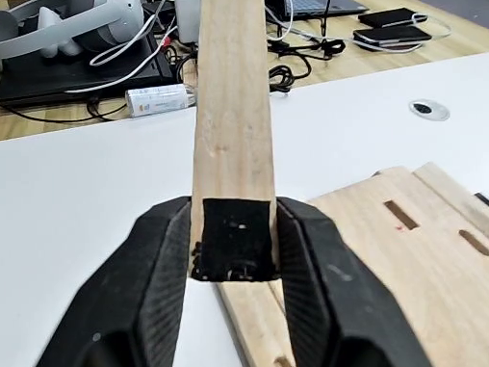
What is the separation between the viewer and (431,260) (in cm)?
25.8

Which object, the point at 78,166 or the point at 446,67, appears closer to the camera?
the point at 78,166

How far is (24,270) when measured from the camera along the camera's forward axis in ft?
0.837

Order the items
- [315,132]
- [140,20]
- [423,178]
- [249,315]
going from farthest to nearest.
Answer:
[140,20] > [315,132] > [423,178] > [249,315]

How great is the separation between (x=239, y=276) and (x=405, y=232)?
241 mm

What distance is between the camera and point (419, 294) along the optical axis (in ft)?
0.771

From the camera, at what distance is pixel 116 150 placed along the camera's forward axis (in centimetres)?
37.4

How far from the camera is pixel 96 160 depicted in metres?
0.359

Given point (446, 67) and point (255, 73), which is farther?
point (446, 67)

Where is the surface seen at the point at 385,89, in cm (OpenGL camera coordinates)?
(24.4, 16.3, -52.4)

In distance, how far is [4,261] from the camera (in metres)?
0.260

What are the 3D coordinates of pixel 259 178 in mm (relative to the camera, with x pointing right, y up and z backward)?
(5, 2, -104)

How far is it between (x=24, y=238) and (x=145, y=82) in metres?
0.296

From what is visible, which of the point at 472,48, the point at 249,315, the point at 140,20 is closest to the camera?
the point at 249,315

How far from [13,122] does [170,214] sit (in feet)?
1.541

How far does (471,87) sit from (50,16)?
738 millimetres

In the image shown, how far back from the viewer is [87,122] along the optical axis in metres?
0.423

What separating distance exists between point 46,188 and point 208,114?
298 mm

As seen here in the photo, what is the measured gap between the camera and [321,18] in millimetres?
789

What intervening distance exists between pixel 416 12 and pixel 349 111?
22.07 inches

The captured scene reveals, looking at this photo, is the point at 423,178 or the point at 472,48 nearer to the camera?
the point at 423,178

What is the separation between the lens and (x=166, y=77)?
485 millimetres

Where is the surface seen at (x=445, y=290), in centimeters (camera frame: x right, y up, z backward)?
(16.2, -8.7, -23.8)
